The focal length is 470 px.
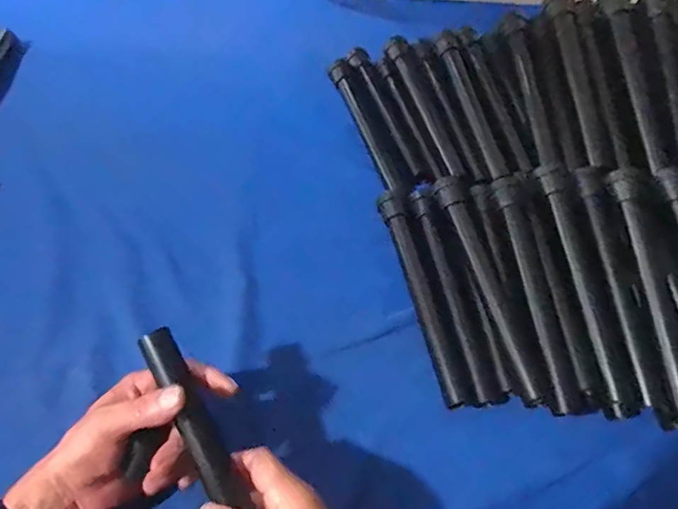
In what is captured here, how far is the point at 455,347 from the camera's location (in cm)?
48.1

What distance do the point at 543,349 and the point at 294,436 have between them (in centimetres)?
24.7

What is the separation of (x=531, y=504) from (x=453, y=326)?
6.50 inches

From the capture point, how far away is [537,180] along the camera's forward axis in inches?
21.06

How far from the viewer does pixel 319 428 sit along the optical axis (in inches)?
16.88

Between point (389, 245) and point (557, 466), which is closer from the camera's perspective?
point (557, 466)

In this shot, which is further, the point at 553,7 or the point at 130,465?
the point at 553,7

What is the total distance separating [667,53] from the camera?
592 millimetres

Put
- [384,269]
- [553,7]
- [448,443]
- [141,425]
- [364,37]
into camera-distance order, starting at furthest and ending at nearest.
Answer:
[364,37]
[553,7]
[384,269]
[448,443]
[141,425]

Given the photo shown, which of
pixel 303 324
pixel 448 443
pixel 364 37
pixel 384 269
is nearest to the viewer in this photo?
pixel 448 443

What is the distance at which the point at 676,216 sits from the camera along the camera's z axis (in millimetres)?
513

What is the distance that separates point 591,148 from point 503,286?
0.620ft

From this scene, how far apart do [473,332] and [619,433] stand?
15.8cm

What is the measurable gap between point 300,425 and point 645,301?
1.168ft

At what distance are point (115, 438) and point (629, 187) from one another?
0.528m

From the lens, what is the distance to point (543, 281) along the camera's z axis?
1.649 feet

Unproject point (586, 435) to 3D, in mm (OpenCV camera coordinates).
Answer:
(229, 168, 461)

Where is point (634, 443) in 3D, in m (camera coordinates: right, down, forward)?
(0.273, 0.176, 0.463)

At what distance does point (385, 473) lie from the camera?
0.416 metres

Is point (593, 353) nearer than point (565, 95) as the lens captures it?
Yes

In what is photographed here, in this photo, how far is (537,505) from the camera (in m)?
0.415

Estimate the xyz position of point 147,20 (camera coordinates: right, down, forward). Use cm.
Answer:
(-34.9, -42.6, 84.0)

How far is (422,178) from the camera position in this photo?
1.958ft
